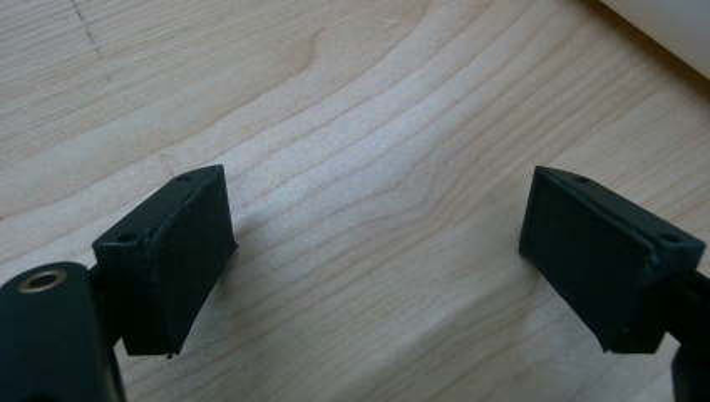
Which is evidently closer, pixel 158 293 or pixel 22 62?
pixel 158 293

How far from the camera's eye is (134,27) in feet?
0.453

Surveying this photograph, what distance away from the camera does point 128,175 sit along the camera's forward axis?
11.7 cm

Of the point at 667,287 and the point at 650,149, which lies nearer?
the point at 667,287

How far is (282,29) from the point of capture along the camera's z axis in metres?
0.138

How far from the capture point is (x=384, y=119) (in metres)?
0.126

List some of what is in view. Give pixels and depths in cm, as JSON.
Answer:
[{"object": "bin", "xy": [668, 29], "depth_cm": 12.9}]

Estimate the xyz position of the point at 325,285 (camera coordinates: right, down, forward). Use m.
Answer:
(-0.009, 0.025, 0.107)

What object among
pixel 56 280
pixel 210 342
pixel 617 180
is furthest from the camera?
pixel 617 180

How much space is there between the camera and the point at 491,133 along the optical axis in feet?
0.413

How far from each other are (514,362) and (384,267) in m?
0.045

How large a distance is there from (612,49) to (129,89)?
183mm

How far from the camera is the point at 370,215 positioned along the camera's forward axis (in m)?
0.115

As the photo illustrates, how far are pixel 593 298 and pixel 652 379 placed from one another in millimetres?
43

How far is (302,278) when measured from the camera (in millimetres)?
107

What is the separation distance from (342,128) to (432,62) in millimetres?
44

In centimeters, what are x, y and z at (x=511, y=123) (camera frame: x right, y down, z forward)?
(5.5, -2.8, 12.8)

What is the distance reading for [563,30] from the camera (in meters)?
0.143
